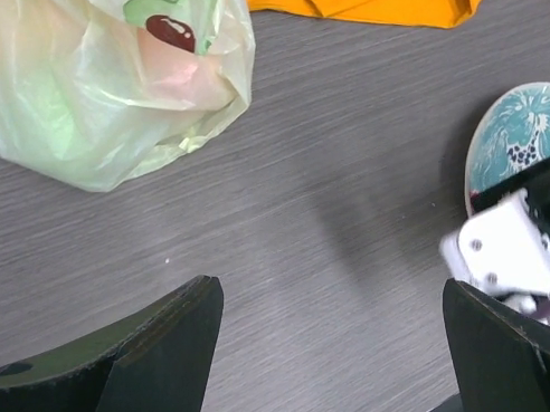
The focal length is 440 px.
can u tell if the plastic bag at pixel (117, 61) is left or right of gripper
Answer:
left
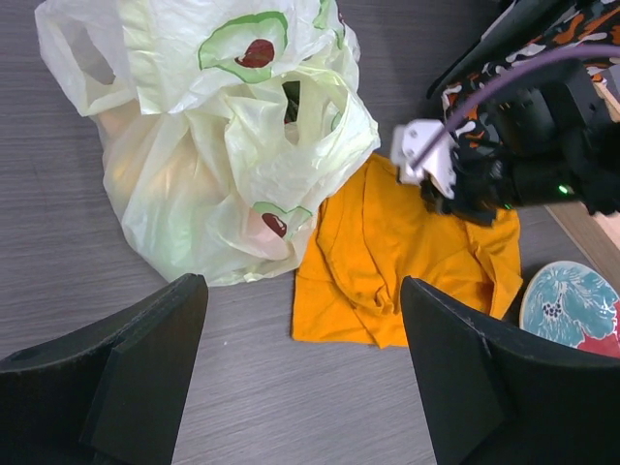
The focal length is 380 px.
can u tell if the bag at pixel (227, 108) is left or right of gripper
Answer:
left
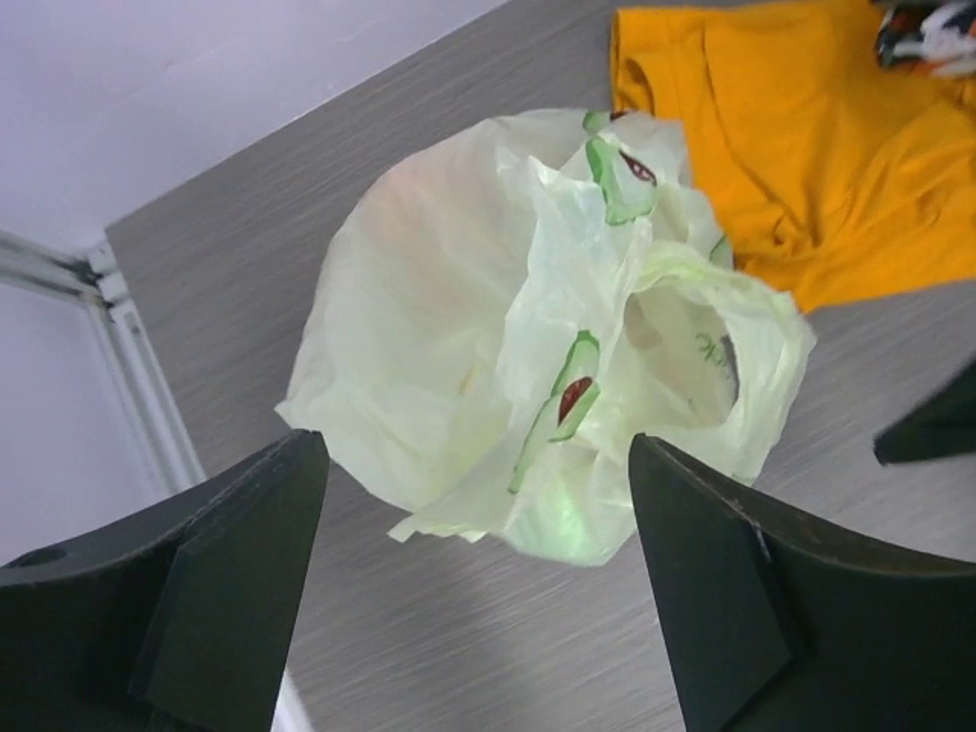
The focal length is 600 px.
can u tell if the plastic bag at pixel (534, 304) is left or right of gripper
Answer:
right
